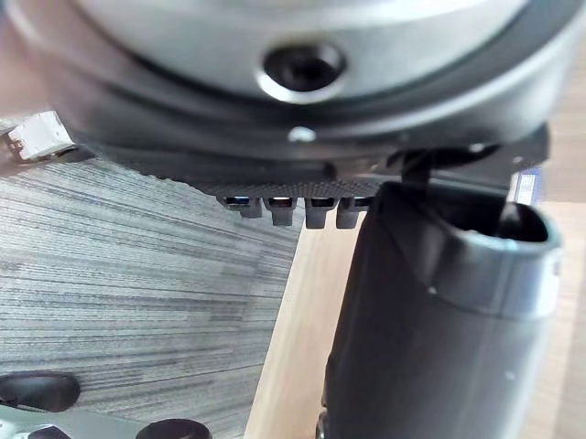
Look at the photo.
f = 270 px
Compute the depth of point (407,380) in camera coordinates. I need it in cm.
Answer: 4.6cm.
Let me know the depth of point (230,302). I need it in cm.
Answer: 66.4cm.
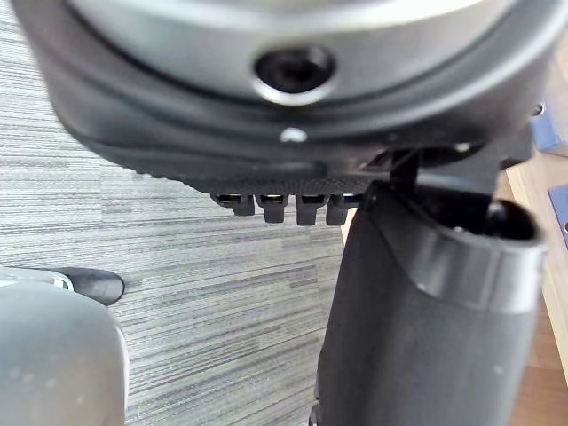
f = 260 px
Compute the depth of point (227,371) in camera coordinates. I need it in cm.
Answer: 58.9cm.
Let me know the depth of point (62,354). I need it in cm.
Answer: 14.9cm.
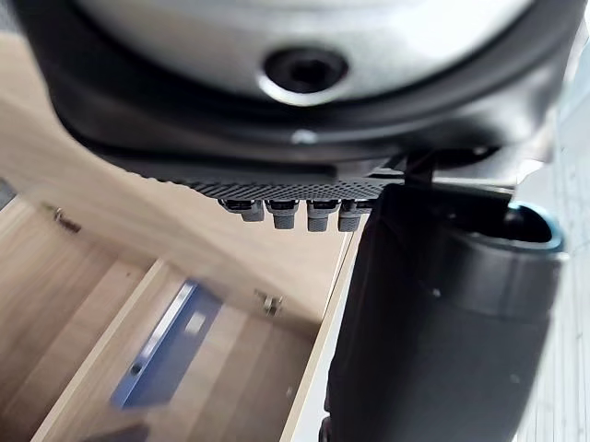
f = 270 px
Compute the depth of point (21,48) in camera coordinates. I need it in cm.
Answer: 26.1cm.
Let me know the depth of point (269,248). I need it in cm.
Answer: 36.8cm.
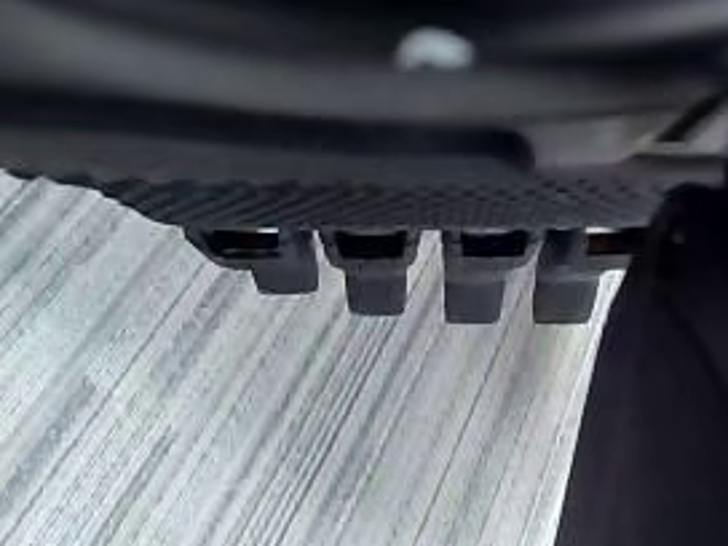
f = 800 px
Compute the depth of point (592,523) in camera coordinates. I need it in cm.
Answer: 6.1cm.
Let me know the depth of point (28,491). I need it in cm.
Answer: 58.5cm.
